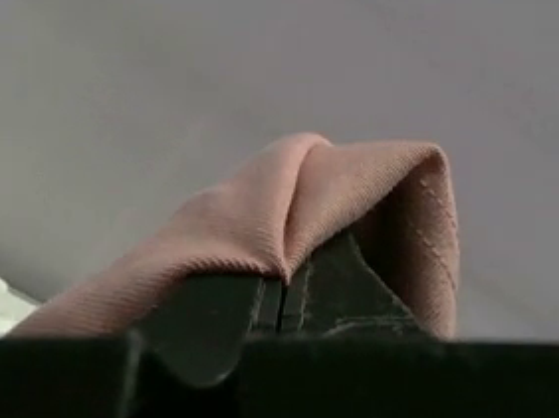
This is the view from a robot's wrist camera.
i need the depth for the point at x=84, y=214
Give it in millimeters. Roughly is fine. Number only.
911
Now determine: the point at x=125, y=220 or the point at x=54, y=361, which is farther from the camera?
point at x=125, y=220
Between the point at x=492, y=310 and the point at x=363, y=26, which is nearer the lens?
point at x=363, y=26
